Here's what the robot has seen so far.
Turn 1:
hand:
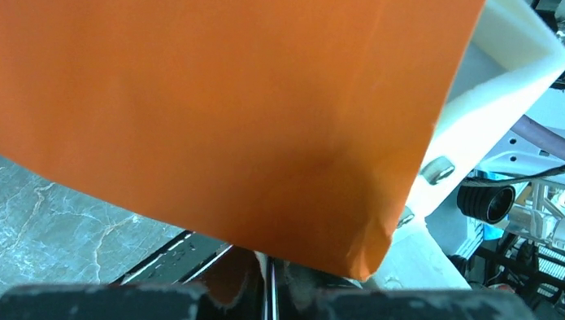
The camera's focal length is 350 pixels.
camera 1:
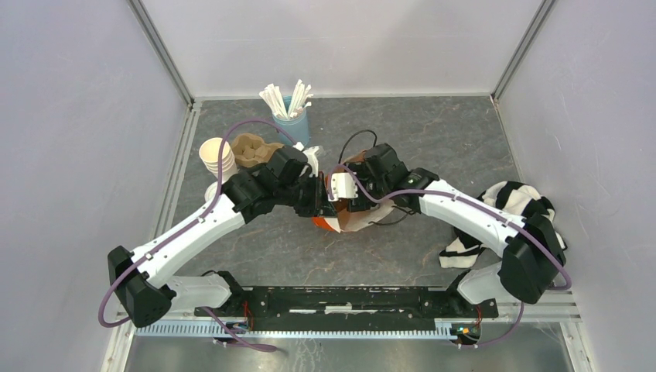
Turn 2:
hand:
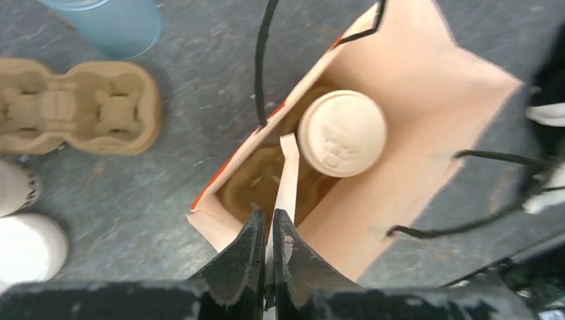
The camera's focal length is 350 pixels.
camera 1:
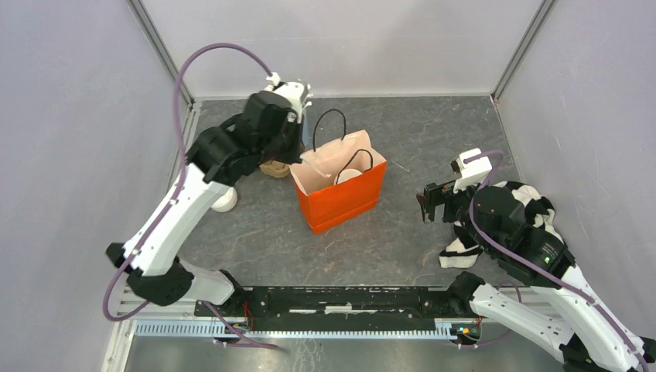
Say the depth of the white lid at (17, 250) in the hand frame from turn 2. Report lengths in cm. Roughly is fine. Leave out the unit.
39

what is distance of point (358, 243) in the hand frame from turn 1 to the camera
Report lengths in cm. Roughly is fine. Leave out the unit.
7

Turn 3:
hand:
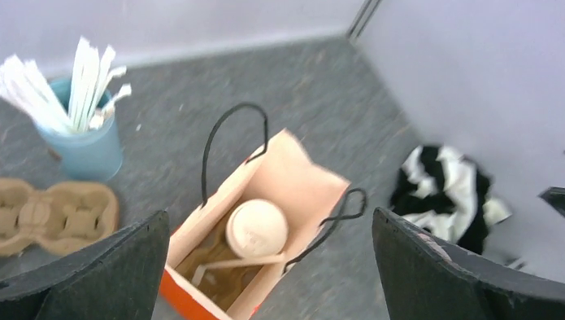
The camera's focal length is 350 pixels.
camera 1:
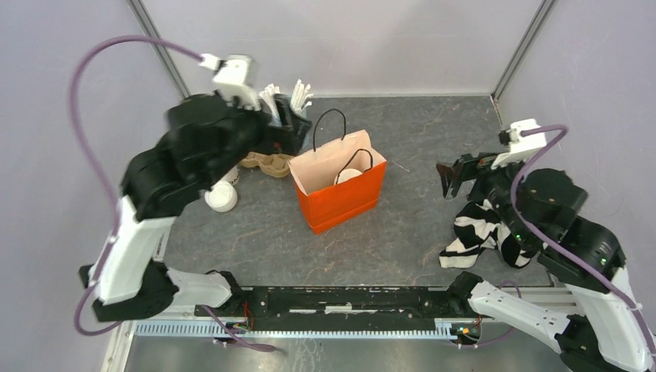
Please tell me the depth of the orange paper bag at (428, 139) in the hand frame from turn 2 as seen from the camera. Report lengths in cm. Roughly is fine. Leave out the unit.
30

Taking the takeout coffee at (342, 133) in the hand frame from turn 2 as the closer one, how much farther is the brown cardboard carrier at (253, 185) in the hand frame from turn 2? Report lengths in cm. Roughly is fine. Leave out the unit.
10

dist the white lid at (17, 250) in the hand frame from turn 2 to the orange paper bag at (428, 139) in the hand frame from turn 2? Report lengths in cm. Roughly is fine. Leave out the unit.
46

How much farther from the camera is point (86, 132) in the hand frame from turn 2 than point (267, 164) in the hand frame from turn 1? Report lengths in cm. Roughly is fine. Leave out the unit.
35

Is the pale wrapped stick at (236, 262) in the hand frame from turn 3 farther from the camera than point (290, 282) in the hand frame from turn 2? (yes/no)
yes

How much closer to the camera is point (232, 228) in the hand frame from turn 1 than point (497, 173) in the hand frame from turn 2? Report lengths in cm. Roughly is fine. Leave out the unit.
45

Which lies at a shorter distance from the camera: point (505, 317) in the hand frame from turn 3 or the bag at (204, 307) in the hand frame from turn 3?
point (505, 317) in the hand frame from turn 3

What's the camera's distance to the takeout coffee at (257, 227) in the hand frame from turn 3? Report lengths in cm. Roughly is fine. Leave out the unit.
50

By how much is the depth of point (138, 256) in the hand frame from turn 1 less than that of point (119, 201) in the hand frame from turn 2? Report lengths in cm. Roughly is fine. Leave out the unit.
12

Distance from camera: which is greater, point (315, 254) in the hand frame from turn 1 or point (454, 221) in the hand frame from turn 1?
point (454, 221) in the hand frame from turn 1

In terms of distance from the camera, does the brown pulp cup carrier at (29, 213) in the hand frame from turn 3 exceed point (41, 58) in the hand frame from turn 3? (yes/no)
no

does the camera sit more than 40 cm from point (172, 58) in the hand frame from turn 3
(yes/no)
yes

